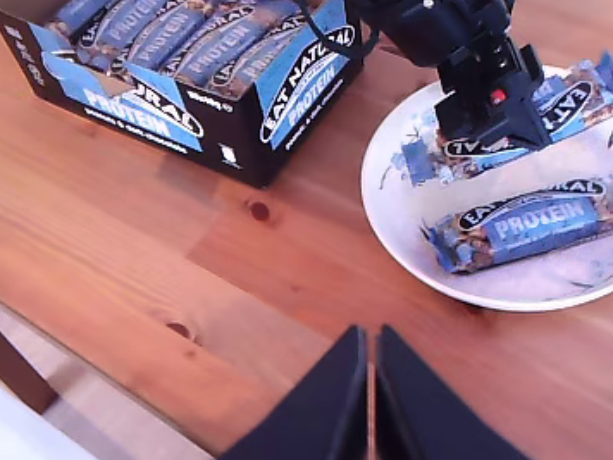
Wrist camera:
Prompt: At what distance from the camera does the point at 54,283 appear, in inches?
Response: Depth: 20.5 inches.

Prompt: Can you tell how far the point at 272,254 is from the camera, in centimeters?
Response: Looks like 50.9 centimeters.

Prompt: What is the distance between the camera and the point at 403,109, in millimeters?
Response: Around 518 millimeters.

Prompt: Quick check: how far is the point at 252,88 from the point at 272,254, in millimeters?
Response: About 108 millimeters, straight-line.

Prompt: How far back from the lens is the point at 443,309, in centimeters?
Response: I'd say 46.5 centimeters.

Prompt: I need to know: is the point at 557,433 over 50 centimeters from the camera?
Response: No.

